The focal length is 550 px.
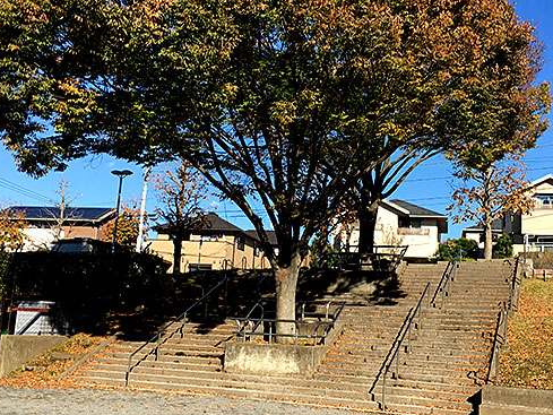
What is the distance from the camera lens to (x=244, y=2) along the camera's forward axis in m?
13.8

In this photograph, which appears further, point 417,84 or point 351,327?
point 351,327

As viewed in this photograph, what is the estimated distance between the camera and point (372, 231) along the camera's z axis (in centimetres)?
2500

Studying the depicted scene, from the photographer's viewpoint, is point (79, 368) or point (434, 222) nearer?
point (79, 368)

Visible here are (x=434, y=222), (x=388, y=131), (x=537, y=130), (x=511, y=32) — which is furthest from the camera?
(x=434, y=222)

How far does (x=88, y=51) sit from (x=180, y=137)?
9.92 feet

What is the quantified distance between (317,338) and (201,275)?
38.3ft

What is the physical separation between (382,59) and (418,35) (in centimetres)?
150

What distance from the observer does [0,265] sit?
27.7 m

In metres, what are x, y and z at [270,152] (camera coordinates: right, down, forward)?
(-0.15, -1.62, 16.20)

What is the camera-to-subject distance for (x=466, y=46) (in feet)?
49.9

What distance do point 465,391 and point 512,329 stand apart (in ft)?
16.9

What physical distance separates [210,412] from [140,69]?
321 inches

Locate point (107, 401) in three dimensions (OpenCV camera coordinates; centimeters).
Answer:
(-398, 461, 1321)

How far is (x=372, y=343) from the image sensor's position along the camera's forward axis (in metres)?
17.1

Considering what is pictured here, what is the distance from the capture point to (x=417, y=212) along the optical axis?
5054 centimetres

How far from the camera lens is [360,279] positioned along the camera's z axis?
76.3ft

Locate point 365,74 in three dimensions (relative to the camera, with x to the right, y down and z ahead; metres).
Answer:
(2.35, -3.50, 14.42)

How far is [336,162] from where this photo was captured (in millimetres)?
17589

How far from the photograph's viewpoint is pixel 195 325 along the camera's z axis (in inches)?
807

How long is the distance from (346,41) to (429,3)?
4.00 meters

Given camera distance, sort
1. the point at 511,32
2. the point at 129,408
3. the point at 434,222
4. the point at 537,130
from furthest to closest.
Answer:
the point at 434,222, the point at 537,130, the point at 511,32, the point at 129,408

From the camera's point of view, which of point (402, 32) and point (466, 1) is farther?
point (466, 1)
